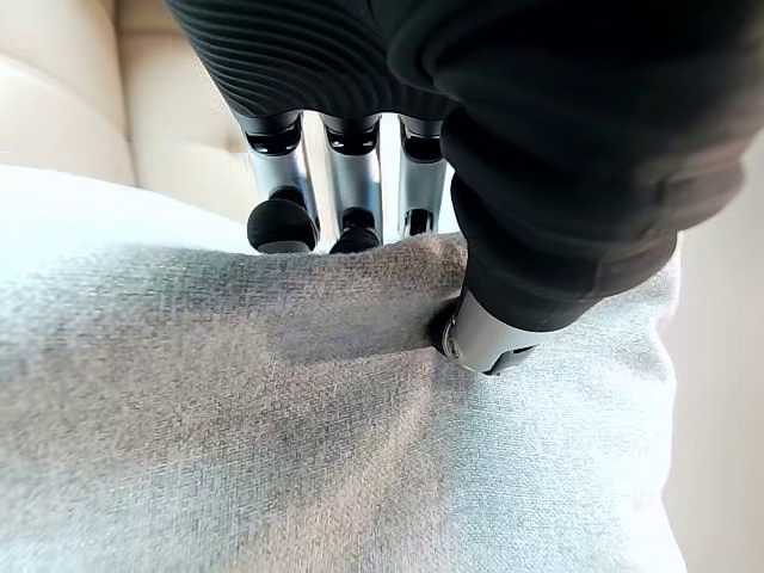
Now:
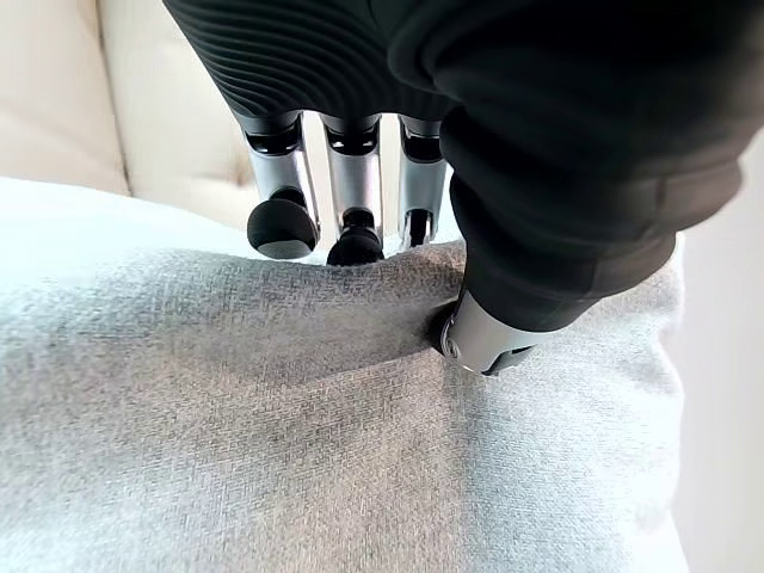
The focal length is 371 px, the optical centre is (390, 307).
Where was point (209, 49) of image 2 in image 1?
on the gripper
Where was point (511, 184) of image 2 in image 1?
on the gripper
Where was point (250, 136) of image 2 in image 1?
on the gripper
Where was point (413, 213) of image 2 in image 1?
on the gripper
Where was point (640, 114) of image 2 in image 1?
on the gripper
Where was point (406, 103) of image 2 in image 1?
on the gripper
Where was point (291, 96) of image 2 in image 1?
on the gripper
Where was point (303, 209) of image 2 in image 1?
on the gripper
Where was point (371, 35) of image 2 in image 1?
on the gripper
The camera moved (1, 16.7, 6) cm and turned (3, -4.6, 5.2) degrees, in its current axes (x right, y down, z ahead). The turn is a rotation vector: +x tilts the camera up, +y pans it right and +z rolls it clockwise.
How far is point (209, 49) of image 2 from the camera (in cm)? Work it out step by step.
Match in image 1: it moves with the camera, so can't triangulate
Estimated depth: about 7.8 cm
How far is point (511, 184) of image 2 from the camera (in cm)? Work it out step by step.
Match in image 1: it moves with the camera, so can't triangulate
Estimated depth: about 5.8 cm
